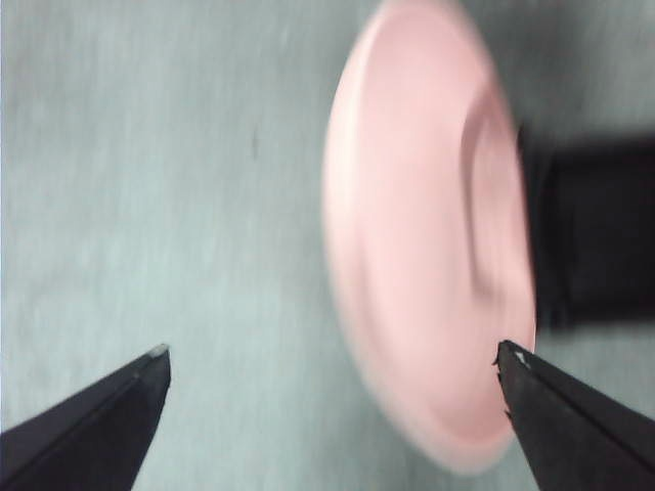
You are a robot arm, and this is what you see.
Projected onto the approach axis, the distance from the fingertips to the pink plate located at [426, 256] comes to 11.0 centimeters.
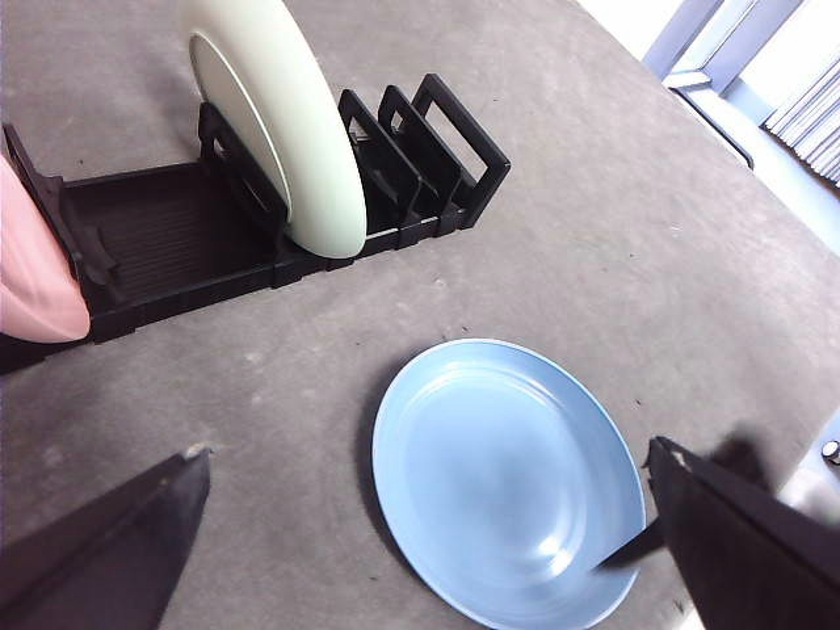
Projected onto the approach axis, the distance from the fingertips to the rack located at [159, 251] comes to 29.5 centimeters.
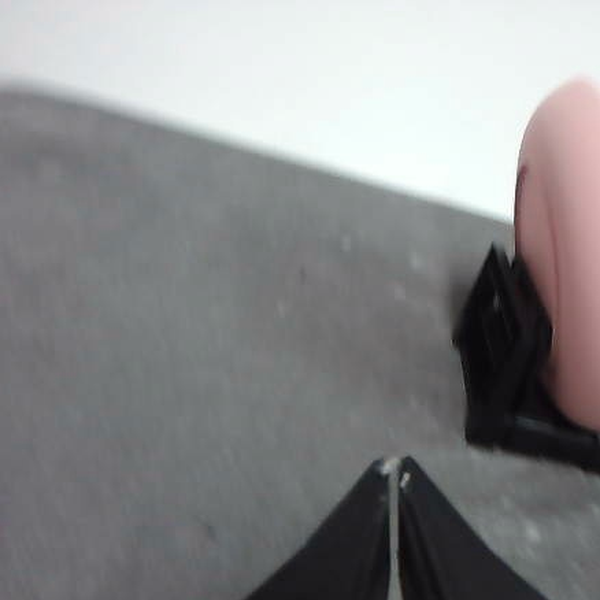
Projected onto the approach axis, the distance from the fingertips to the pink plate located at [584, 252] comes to 16.5 centimeters.
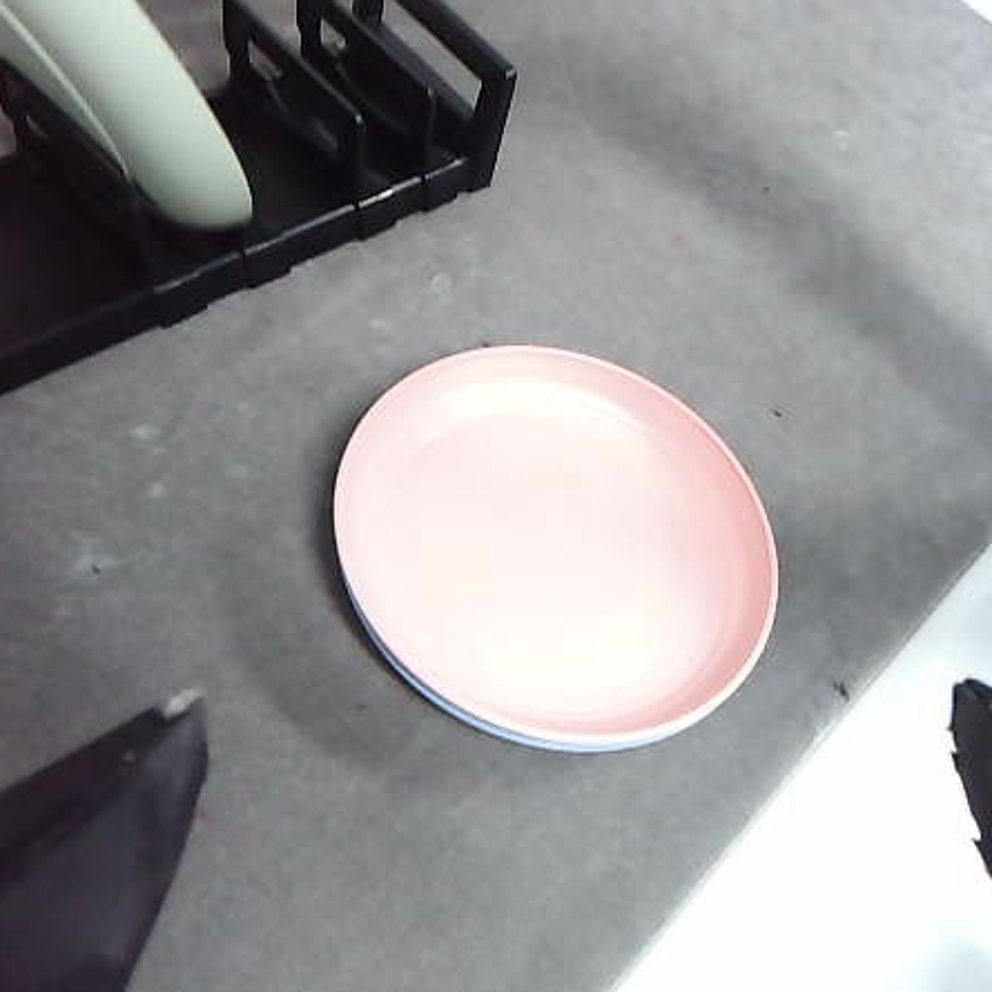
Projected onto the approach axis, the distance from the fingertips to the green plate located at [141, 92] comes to 27.1 centimeters.
